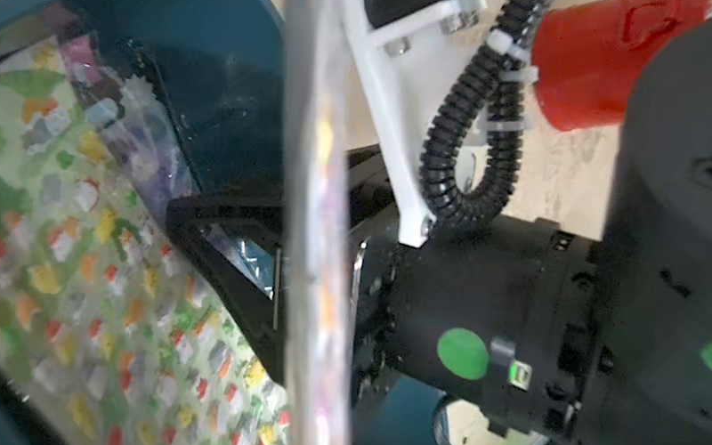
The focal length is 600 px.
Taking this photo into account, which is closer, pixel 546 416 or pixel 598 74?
pixel 546 416

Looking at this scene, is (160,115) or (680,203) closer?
(680,203)

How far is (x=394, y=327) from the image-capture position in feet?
0.612

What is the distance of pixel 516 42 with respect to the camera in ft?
0.501

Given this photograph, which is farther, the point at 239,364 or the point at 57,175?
the point at 239,364

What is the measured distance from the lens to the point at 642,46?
0.400 meters

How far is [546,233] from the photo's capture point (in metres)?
0.186

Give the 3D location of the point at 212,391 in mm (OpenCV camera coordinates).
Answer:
(-59, 63, 241)

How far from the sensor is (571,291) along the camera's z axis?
6.67 inches

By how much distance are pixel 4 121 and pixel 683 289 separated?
0.184m

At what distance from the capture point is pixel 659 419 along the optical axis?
0.151 meters

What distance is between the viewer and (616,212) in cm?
11.9

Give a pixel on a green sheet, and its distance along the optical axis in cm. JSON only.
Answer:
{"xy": [81, 295], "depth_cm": 19.3}

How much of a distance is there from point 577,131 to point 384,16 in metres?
0.383

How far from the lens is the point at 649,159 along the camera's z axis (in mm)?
102

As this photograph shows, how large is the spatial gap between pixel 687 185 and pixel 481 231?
0.292 ft

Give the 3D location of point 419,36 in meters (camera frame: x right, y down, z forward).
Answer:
(0.017, -0.050, 0.170)

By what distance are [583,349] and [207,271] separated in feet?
0.429
